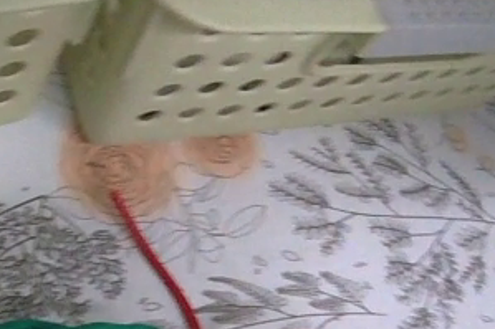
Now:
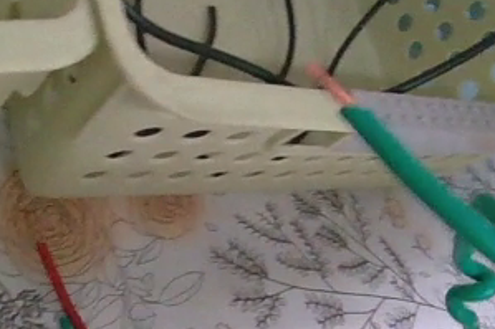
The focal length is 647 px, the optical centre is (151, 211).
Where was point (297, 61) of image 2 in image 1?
hidden
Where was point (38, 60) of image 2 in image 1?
out of view
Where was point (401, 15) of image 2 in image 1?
out of view
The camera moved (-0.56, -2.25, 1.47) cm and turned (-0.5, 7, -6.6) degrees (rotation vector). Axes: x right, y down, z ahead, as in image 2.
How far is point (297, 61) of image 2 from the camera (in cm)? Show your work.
Same point in image 1: hidden, so can't triangulate
Estimated depth ≈ 28.2 cm
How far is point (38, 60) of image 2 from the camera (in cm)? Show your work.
Same point in image 1: out of view, so can't triangulate
Estimated depth ≈ 12.1 cm
